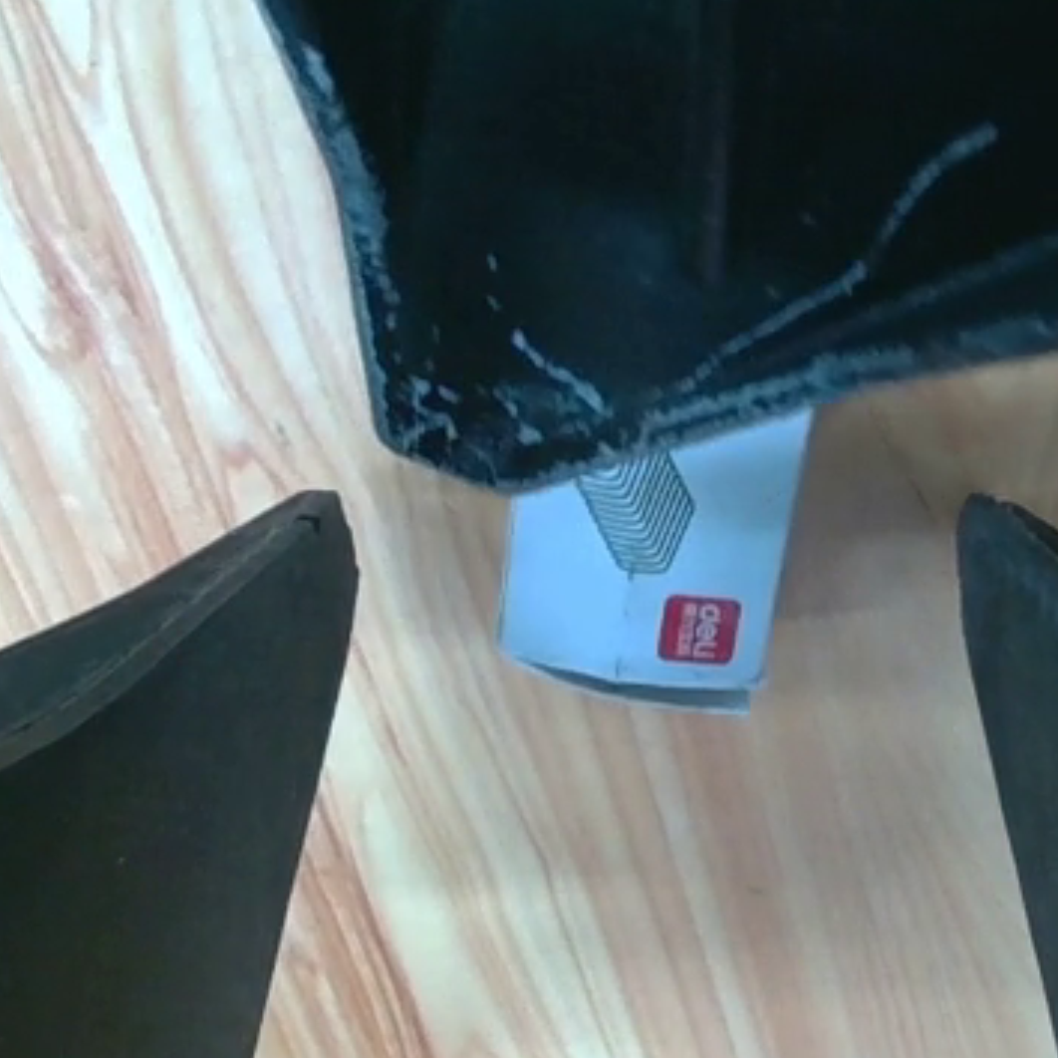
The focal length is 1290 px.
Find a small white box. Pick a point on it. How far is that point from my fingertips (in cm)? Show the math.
Where the fingertips would meet: pixel (614, 528), depth ≈ 14.9 cm
Small white box: pixel (647, 545), depth ≈ 13.7 cm
Ahead = object depth − fingertip depth = 13.7 − 14.9 = -1.2 cm
Right of the fingertips ≈ 0.4 cm
Down from the fingertips ≈ 0.0 cm
Distance = √(ahead² + right² + down²) = √((-1.2)² + 0.4² + 0.0²) = 1.3 cm
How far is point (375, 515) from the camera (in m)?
0.162
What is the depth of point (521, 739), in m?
0.172
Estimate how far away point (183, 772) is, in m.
0.098
